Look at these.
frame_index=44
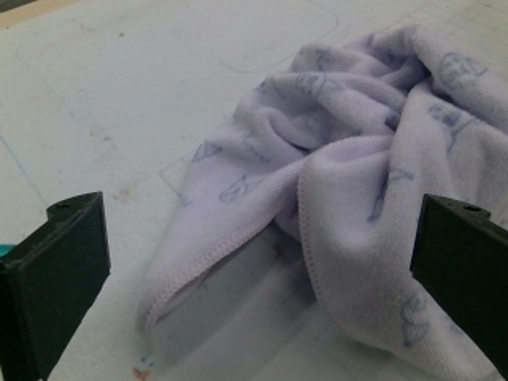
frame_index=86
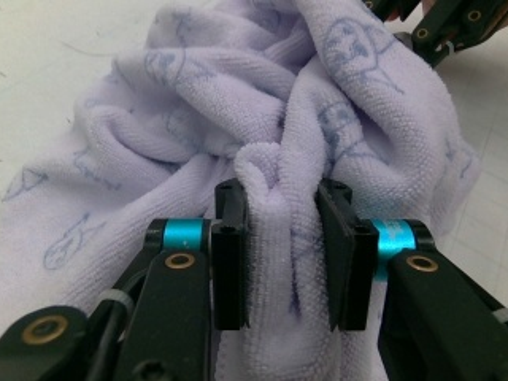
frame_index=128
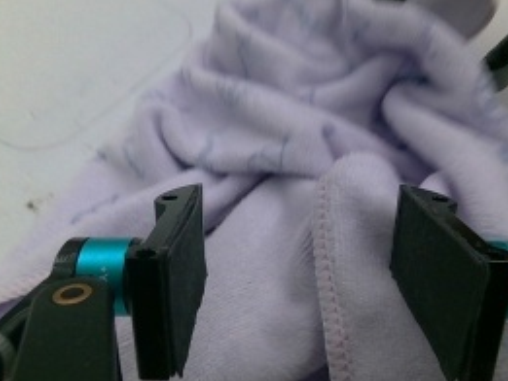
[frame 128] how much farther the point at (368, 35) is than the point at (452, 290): 5 in
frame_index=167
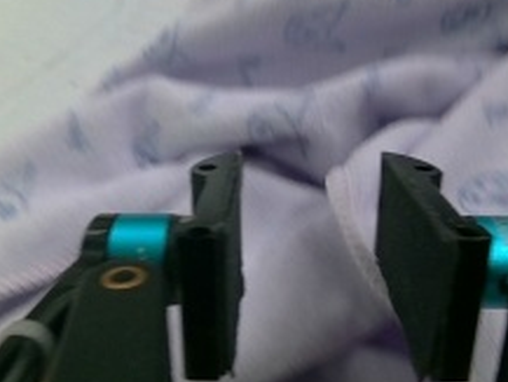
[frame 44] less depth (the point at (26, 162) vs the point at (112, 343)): The point at (112, 343)
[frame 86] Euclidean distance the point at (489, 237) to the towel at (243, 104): 6 in
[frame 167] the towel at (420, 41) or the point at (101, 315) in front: The point at (101, 315)
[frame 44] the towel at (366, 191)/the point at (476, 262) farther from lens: The towel at (366, 191)
